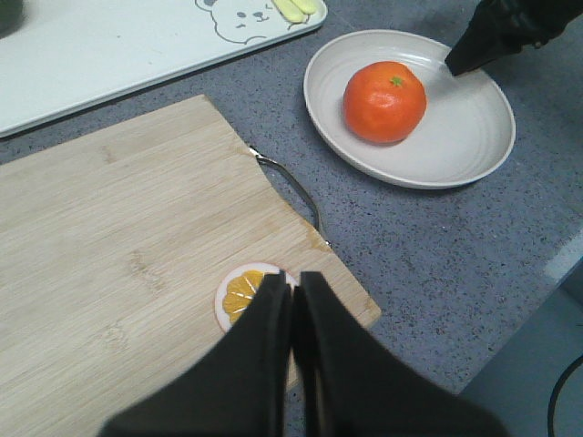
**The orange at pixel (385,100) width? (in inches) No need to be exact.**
It's about 3 inches across.

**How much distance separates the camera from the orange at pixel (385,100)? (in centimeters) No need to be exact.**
Approximately 37 centimeters.

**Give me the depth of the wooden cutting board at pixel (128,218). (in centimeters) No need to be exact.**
I'd estimate 31 centimeters.

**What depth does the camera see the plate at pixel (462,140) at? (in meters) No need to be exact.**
Roughly 0.43 meters from the viewpoint.

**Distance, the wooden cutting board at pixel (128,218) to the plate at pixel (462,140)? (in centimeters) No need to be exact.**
About 31 centimeters, straight-line.

